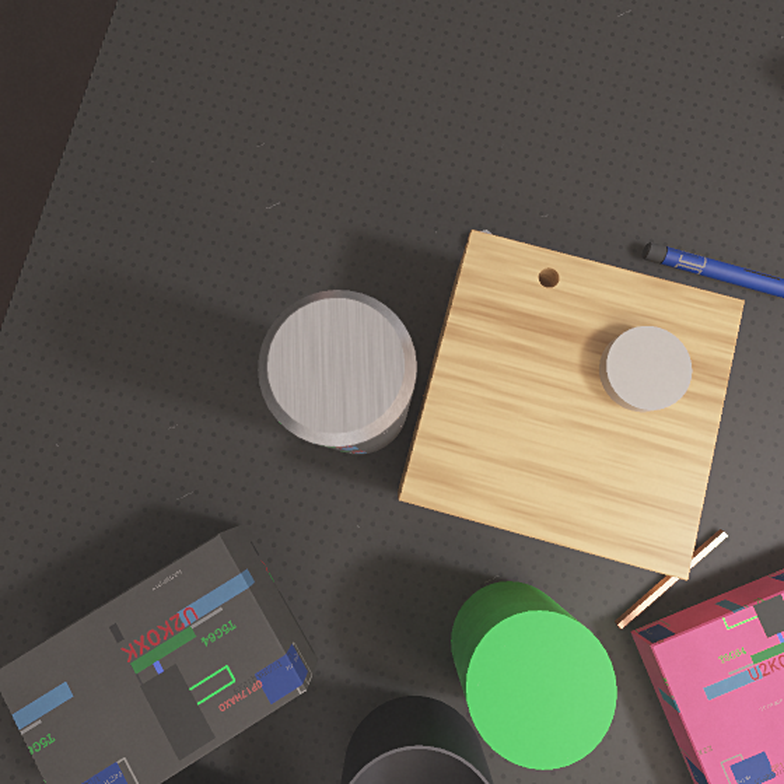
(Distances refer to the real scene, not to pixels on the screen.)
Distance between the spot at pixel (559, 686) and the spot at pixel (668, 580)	4.0 in
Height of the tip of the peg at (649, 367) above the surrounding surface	0.4 in
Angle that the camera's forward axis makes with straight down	7°
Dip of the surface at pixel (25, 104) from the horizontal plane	90°
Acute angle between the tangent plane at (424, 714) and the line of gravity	0°
